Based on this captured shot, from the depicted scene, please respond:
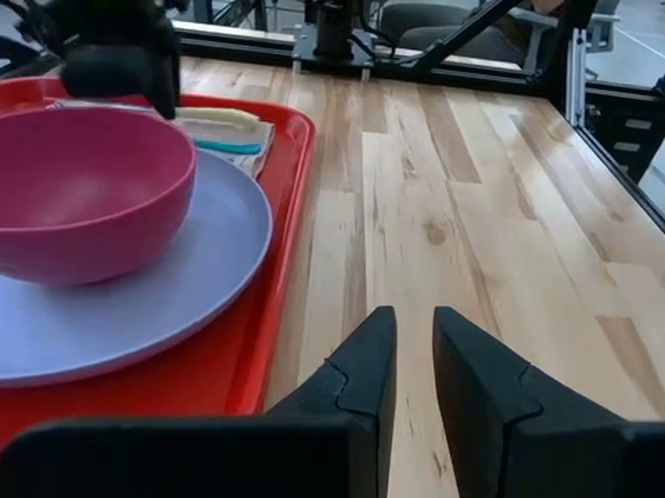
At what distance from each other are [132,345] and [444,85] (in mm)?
630

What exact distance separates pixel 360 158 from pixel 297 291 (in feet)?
0.734

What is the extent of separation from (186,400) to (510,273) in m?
0.266

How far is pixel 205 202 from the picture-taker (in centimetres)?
39.3

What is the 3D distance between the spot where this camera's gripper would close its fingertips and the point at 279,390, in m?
0.185

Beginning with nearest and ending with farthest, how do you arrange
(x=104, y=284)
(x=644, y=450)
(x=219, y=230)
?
(x=644, y=450) < (x=104, y=284) < (x=219, y=230)

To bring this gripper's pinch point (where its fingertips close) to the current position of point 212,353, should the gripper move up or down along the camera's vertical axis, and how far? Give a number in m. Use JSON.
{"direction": "down", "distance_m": 0.045}

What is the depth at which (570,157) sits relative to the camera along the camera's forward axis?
21.90 inches

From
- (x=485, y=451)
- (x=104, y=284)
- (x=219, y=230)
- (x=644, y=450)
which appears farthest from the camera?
(x=219, y=230)

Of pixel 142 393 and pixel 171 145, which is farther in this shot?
pixel 171 145

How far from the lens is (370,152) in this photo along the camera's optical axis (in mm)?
523

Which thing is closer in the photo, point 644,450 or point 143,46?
point 644,450

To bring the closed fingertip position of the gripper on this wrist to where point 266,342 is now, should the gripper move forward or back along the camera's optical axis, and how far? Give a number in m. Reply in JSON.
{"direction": "forward", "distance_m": 0.169}

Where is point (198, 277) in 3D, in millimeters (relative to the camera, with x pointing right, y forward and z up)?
(-94, 329, -20)

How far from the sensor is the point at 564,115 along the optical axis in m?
0.670

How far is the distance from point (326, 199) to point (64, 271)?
0.759 ft

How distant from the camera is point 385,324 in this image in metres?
0.094

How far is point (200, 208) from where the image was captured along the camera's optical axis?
0.389 m

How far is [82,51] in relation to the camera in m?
0.388

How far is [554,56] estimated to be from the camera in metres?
0.678

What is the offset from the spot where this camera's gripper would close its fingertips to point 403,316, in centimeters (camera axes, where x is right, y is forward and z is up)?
(3.1, 21.7, -2.9)

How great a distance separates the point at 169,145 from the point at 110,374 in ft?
0.529

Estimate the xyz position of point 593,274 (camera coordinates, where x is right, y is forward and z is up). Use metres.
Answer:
(0.231, 0.375, -0.023)

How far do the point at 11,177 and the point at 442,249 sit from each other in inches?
12.73

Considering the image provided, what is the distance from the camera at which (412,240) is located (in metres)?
0.396

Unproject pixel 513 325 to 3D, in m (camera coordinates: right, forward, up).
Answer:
(0.135, 0.322, -0.057)
